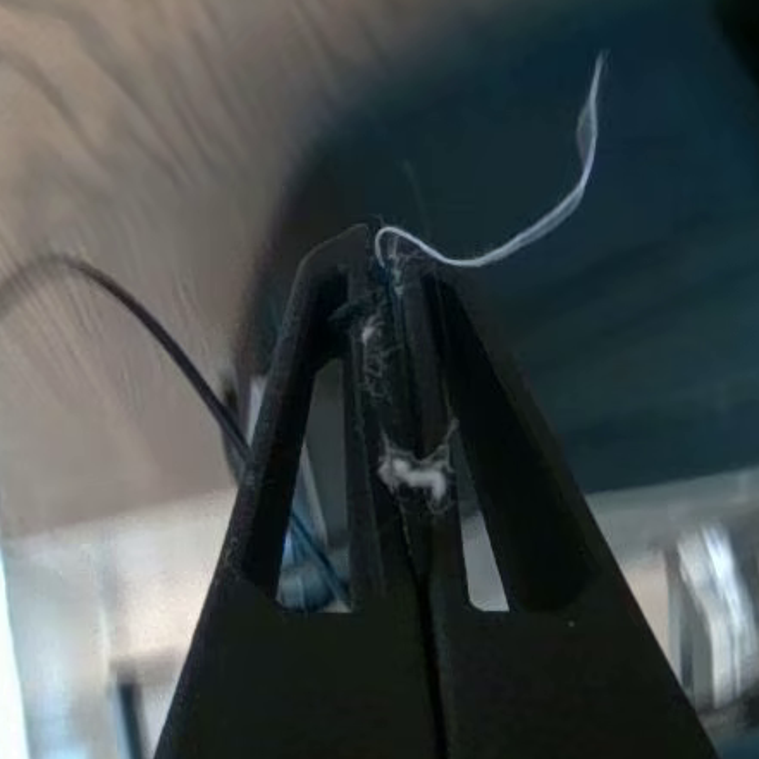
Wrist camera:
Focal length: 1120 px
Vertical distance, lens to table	30 cm
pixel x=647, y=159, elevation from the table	13 cm
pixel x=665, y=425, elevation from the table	23 cm
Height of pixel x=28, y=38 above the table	0 cm
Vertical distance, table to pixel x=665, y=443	24 cm
